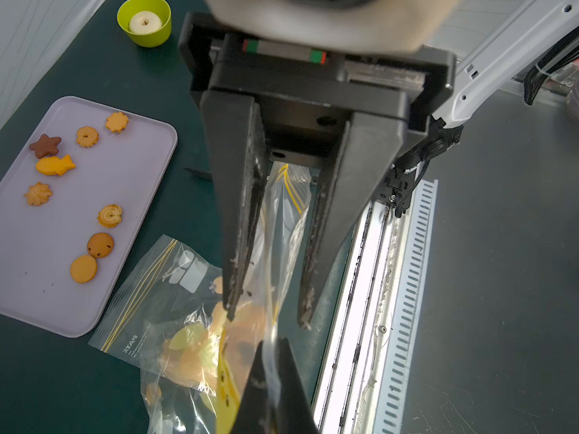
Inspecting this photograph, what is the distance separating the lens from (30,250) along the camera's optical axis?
42.2 centimetres

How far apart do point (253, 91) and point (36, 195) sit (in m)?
0.560

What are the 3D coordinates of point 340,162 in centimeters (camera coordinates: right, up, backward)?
(1.8, 1.9, -9.7)

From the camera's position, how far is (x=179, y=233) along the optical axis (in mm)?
458

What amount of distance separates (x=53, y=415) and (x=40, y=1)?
711 millimetres

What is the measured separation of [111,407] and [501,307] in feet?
2.098

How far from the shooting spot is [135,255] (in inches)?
17.32

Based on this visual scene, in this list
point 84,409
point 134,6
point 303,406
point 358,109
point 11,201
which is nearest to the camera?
point 303,406

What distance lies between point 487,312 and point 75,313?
678 mm

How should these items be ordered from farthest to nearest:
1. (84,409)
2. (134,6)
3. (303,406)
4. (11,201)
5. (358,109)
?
(134,6) → (11,201) → (84,409) → (358,109) → (303,406)

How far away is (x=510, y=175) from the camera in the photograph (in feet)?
1.829

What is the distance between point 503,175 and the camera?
1.823 feet

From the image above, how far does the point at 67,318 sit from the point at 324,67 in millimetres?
517

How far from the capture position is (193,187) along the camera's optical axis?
485mm

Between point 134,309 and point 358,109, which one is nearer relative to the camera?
point 358,109

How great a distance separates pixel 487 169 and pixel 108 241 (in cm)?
72.9

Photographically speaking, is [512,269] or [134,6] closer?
[512,269]

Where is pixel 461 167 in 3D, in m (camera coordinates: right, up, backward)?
(0.343, 0.093, -0.552)

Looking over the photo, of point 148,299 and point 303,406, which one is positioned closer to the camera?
point 303,406

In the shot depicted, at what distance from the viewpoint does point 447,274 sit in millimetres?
487

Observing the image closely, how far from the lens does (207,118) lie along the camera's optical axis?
10.0cm

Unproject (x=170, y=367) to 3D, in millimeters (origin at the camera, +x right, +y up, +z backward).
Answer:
(-180, -210, -390)

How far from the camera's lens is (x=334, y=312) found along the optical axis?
455mm
